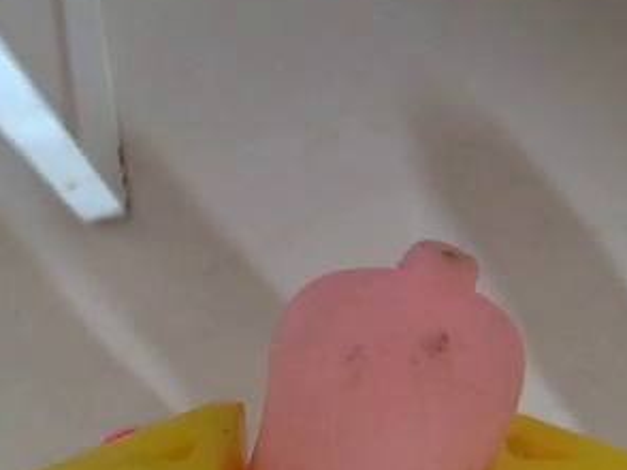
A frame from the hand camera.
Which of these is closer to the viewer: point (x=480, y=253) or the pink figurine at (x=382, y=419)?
The pink figurine at (x=382, y=419).

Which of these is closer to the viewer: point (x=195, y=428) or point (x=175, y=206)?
Point (x=195, y=428).

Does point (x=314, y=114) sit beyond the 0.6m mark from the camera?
No.

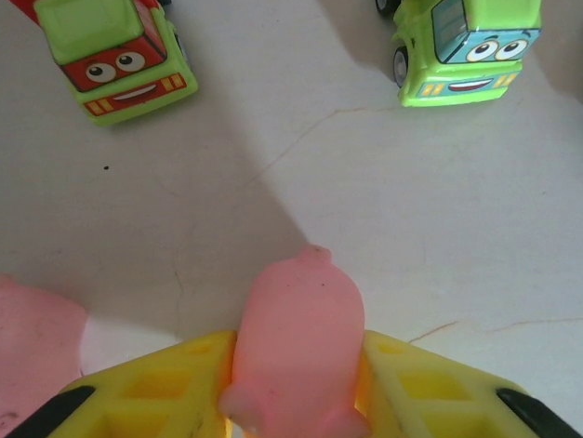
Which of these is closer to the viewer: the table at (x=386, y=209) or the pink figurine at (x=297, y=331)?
The pink figurine.

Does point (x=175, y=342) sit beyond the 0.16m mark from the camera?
No.

